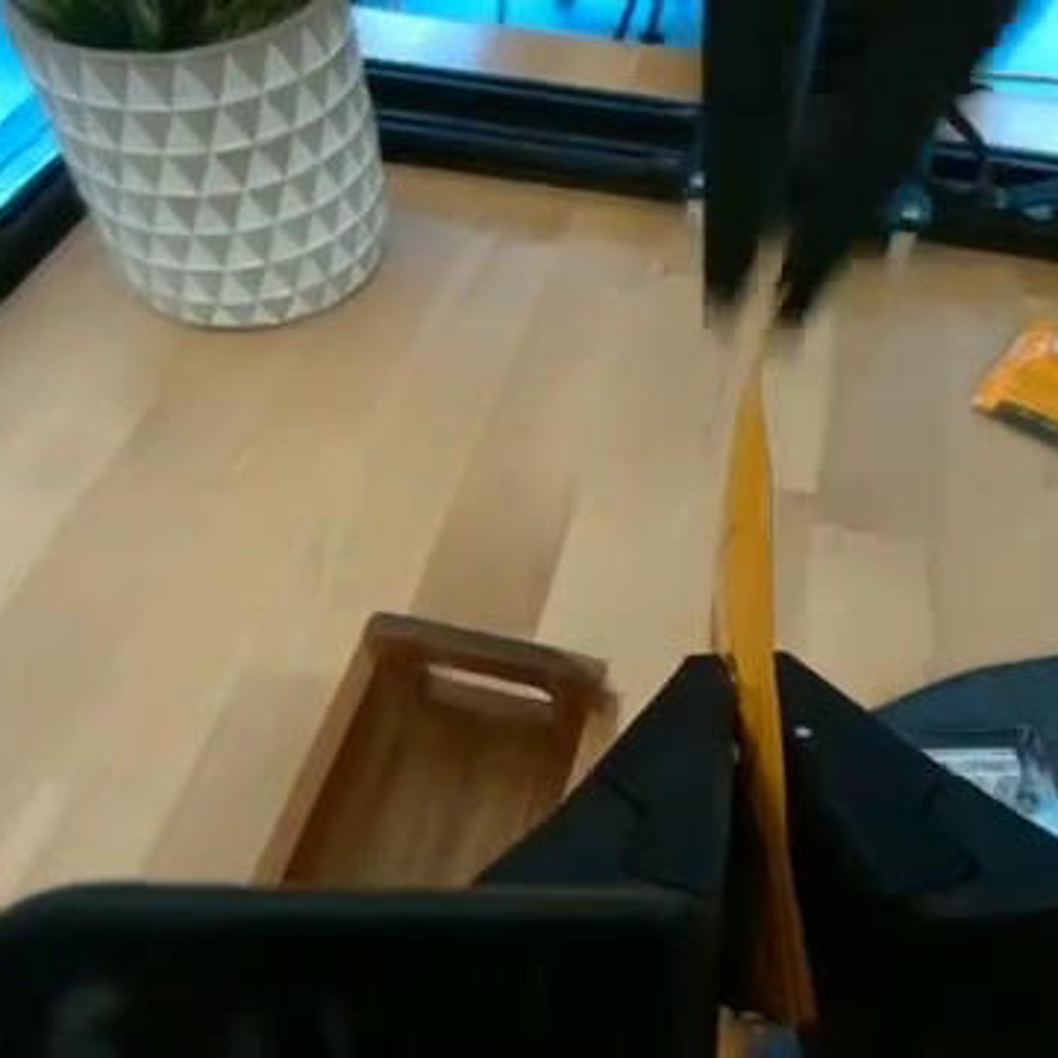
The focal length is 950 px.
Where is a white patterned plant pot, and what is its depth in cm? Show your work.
Position in the image: (210, 148)
Opposite edges: (66, 164), (380, 164)
Size in the image = 380 - 66 = 314 px
Real size ≈ 12.8 cm
Depth = focal length · real size / size in the image = 950 · 12.8 / 314 = 38.7 cm
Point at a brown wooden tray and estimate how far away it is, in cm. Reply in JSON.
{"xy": [427, 747], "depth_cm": 30.3}
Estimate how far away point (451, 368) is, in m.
0.43
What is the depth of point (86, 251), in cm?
46.8
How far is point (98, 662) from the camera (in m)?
0.33
